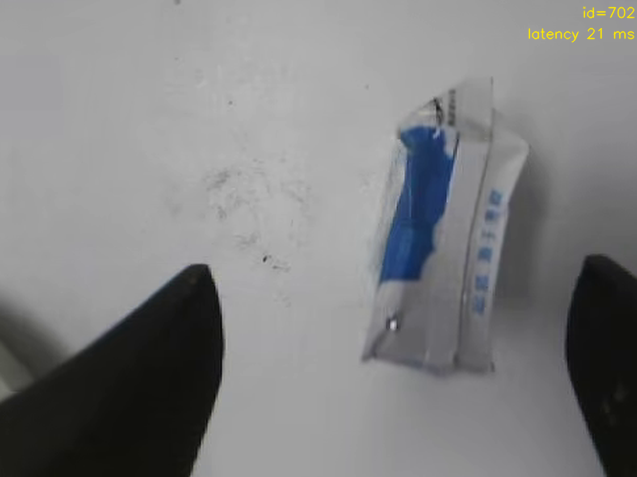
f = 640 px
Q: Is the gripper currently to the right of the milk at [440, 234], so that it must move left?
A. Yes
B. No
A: B
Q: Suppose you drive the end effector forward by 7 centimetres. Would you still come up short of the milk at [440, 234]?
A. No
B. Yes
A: A
